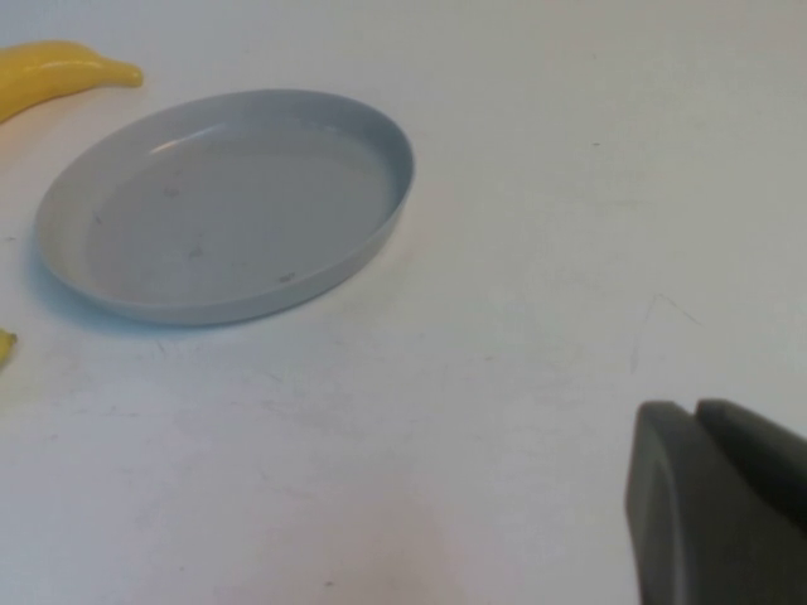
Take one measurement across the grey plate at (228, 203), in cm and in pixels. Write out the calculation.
True size ≈ 18.3 cm
Opposite edges: (39, 256), (412, 163)
Apparent size = sqrt((412 - 39)^2 + (256 - 163)^2) = 384 px
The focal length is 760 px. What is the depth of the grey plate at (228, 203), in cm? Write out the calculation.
Distance = focal length * true size / apparent size = 760 * 18.3 / 384 = 36.2 cm
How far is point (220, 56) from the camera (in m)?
0.539
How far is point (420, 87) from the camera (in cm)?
47.8
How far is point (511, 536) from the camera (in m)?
0.246
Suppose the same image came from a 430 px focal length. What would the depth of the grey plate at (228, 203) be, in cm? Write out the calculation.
Distance = focal length * true size / apparent size = 430 * 18.3 / 384 = 20.5 cm
